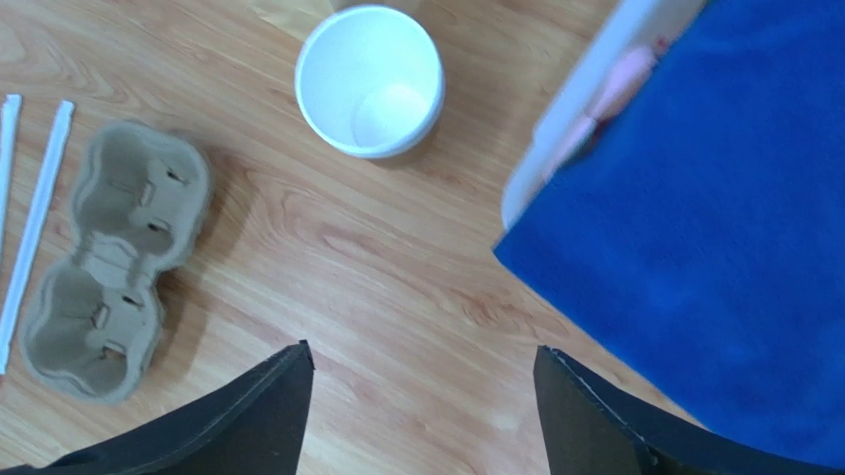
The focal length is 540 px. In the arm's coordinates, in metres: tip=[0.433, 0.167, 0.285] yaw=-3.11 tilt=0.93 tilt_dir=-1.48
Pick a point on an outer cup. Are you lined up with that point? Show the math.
Outer cup: at (371, 85)
Going straight down, the gripper lands at: (457, 334)
Offset right in the picture ≈ -0.061 m
Offset up in the picture ≈ 0.186 m
Picture right, in the arm's axes = (cos(yaw), sin(yaw)) = (cos(-3.11), sin(-3.11)) = (-1.000, -0.032)
Picture up, in the arm's axes = (-sin(yaw), cos(yaw)) = (0.032, -1.000)
Move = offset right × picture right + offset up × picture up = -0.061 × (-1.000, -0.032) + 0.186 × (0.032, -1.000) = (0.067, -0.184) m
Target = tip + move = (0.433, 0.167) + (0.067, -0.184) = (0.500, -0.017) m
Length of the move = √(0.067² + (-0.184)²) = 0.196 m
Lined up (within 0.02 m)? 0.196 ≥ 0.02, so no
